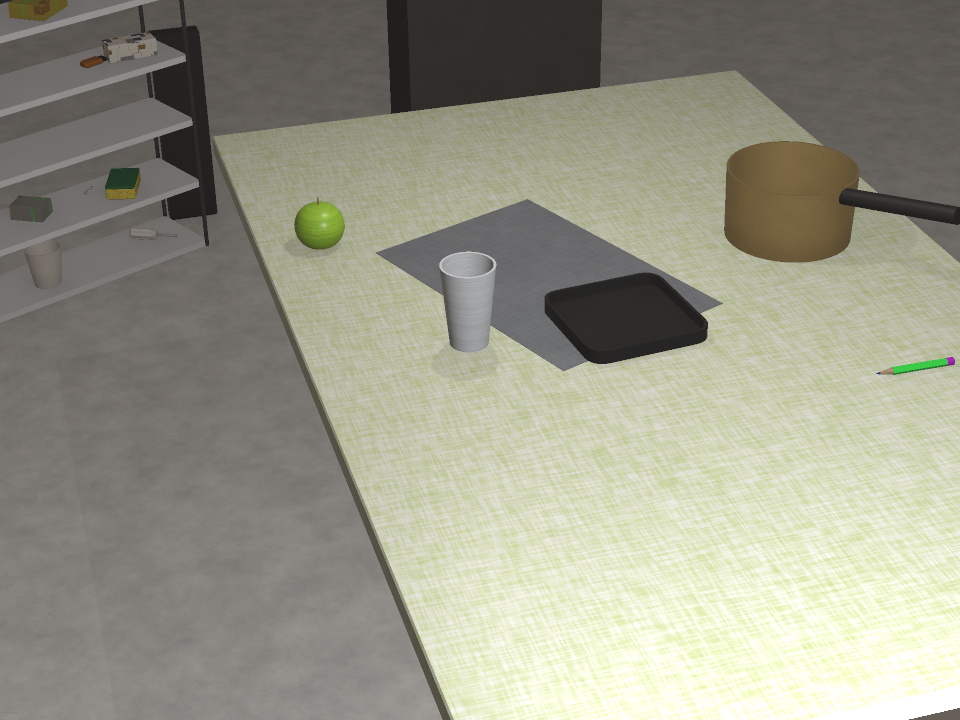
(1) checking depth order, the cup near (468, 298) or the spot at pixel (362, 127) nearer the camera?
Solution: cup near (468, 298)
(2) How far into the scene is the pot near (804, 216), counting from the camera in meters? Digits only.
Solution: 2.16
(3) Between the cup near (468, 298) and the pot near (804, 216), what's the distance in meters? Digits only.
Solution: 0.48
